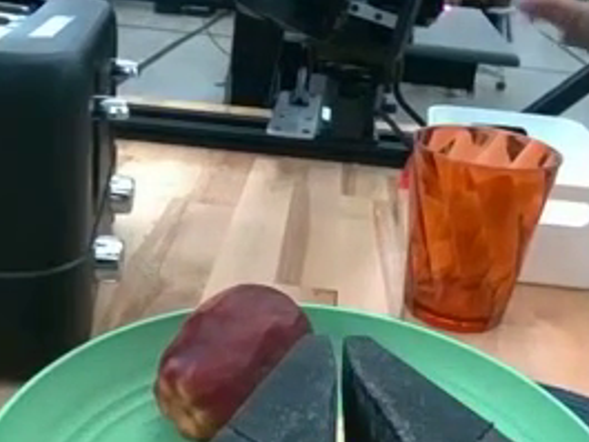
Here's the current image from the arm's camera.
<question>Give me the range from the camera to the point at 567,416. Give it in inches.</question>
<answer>Close to 12.6 inches.</answer>
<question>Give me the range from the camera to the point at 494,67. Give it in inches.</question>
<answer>Close to 44.1 inches.</answer>
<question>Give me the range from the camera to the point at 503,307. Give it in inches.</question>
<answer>Close to 18.3 inches.</answer>
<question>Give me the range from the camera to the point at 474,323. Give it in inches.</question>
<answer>Close to 17.9 inches.</answer>
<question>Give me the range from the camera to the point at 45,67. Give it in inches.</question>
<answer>Close to 12.6 inches.</answer>
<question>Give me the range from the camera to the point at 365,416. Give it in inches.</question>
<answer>Close to 3.4 inches.</answer>
